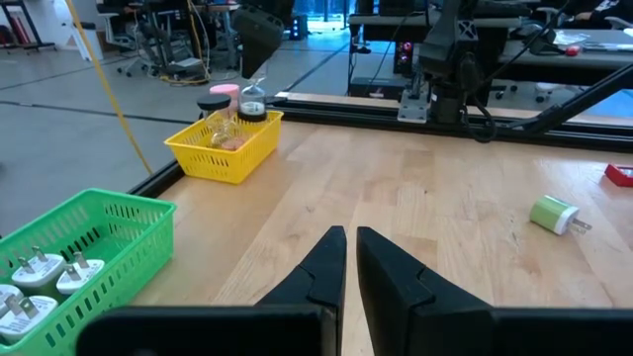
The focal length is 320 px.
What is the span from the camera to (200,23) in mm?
3751

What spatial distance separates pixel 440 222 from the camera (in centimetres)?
35.9

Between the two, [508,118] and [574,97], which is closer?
[574,97]

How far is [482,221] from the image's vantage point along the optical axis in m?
0.36

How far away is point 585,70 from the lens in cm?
73.1

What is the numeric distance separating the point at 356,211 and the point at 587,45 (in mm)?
836

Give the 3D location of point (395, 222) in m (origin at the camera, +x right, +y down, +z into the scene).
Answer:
(0.086, 0.046, 0.361)

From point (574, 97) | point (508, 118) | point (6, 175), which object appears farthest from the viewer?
point (6, 175)

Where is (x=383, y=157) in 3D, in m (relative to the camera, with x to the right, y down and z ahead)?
(0.098, -0.036, 0.491)

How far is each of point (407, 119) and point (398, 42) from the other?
480mm

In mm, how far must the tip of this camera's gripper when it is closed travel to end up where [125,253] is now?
221

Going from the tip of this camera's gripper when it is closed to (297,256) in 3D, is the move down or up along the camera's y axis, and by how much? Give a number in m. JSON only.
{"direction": "down", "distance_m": 0.056}

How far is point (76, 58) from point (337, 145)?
586.6 centimetres

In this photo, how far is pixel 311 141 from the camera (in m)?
0.55

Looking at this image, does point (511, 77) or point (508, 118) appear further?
point (511, 77)

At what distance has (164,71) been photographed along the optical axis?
3797 mm

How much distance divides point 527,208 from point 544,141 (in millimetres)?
199

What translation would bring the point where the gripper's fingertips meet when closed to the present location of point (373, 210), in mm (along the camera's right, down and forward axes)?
(55, 15, 272)

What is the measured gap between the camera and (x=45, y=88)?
374.4cm

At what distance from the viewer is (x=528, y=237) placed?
0.33 metres

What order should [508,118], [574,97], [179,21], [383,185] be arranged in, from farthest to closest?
[179,21] > [508,118] > [574,97] > [383,185]

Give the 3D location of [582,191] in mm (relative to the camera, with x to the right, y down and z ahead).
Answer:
(336, 13, 404)

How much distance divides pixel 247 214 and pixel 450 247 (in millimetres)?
227

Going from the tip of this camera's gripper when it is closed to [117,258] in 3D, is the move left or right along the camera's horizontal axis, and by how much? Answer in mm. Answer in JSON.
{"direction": "left", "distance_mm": 168}

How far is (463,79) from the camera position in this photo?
509 millimetres

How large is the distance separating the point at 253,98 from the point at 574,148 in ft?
1.67

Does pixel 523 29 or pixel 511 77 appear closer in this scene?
pixel 511 77
